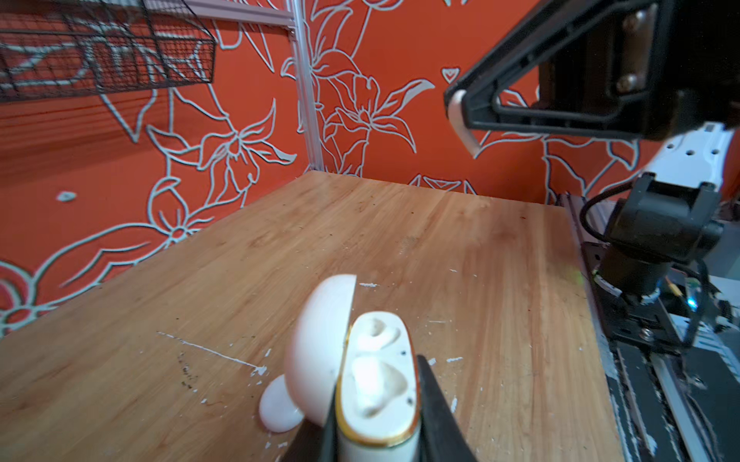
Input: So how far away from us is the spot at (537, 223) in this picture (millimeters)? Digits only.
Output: 523
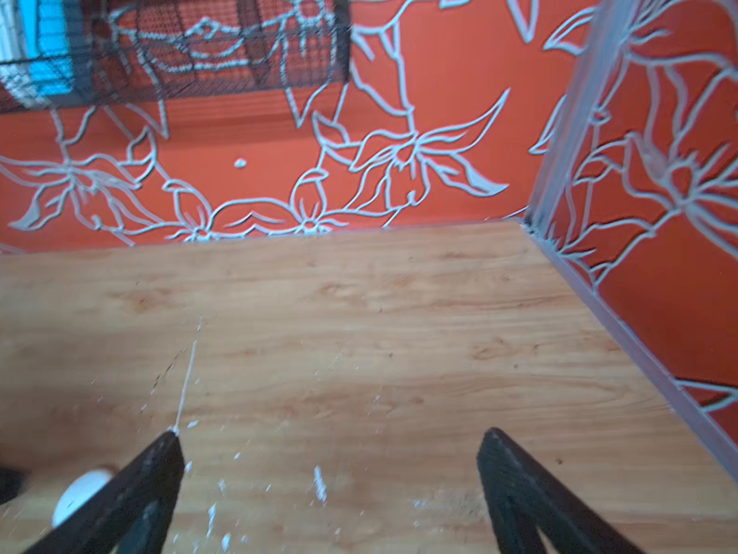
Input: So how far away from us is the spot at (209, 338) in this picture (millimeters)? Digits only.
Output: 424
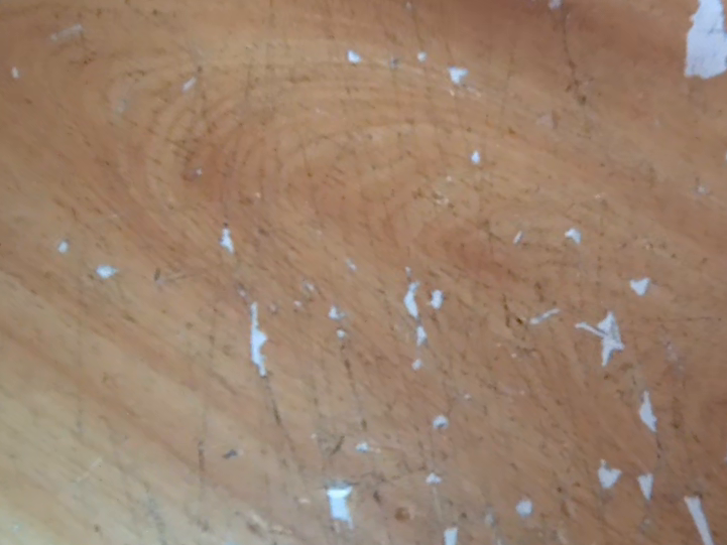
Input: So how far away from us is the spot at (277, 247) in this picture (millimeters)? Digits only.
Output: 135
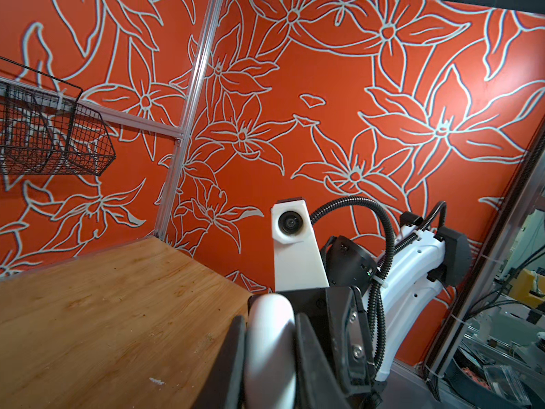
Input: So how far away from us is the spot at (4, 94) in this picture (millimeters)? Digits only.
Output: 401
